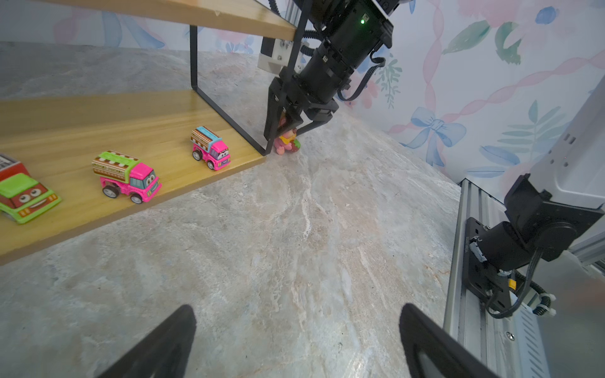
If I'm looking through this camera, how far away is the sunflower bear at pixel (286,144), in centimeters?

Roughly 37.1 cm.

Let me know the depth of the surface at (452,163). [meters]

Roughly 0.613 m.

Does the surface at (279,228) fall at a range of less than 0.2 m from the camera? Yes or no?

No.

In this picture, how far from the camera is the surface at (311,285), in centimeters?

Roughly 23.9 cm.

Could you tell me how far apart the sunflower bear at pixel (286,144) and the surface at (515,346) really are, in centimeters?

Roughly 42.3 cm.

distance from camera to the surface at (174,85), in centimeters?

Roughly 40.2 cm.

